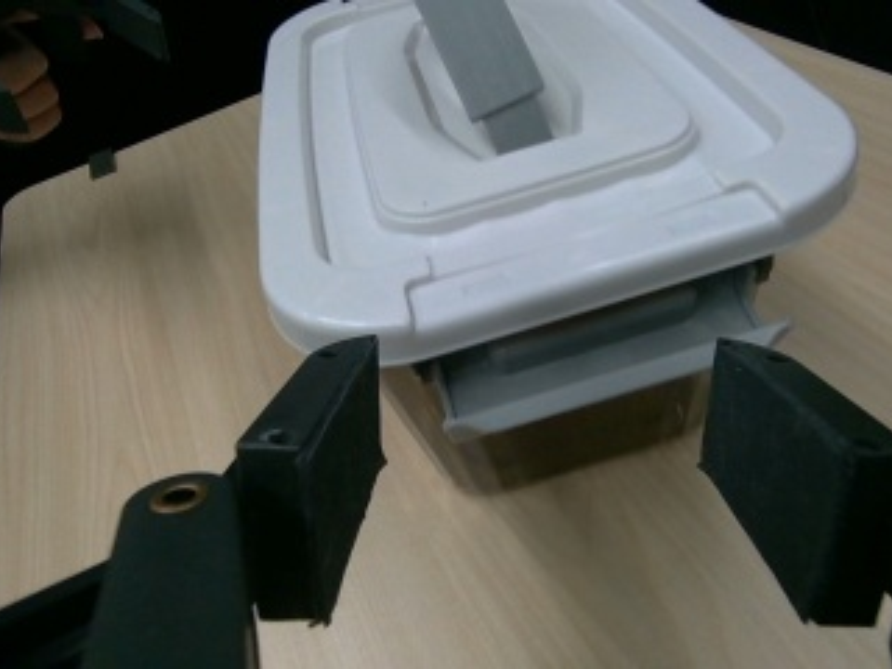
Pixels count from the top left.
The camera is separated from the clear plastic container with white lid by seventeen centimetres.
